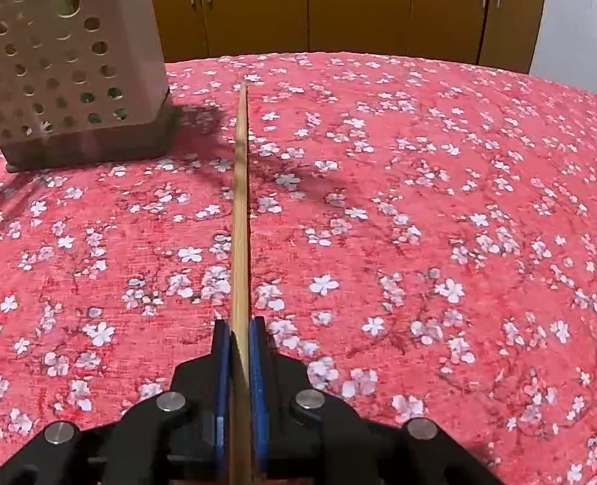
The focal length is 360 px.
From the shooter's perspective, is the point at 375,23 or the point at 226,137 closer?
the point at 226,137

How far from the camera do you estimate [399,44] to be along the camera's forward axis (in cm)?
126.5

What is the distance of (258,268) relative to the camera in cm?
14.9

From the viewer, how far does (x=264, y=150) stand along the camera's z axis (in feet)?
0.663

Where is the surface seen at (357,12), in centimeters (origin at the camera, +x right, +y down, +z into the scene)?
(25.2, -84.7, 113.9)

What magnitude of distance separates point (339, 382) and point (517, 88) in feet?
1.142

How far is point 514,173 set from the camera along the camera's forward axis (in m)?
0.203

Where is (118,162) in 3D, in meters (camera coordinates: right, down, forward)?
(-0.106, -0.049, 0.194)

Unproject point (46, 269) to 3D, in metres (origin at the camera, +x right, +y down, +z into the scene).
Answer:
(-0.119, 0.013, 0.142)

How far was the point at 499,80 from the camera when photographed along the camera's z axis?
304 mm

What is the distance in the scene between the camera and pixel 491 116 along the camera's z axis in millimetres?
249

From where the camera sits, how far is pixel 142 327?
12.8 cm

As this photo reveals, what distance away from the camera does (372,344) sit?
0.422 ft

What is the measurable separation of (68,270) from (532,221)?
243 millimetres

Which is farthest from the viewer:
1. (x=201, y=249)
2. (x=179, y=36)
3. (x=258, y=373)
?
(x=179, y=36)

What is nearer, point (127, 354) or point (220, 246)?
point (127, 354)

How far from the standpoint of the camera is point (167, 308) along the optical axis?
0.134m

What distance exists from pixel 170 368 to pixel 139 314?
2.7cm

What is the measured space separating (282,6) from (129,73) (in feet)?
3.908

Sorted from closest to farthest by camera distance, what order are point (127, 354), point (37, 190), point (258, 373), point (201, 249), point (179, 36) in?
point (258, 373) < point (127, 354) < point (201, 249) < point (37, 190) < point (179, 36)

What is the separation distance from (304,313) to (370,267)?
0.036 metres

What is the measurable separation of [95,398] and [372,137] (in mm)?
201
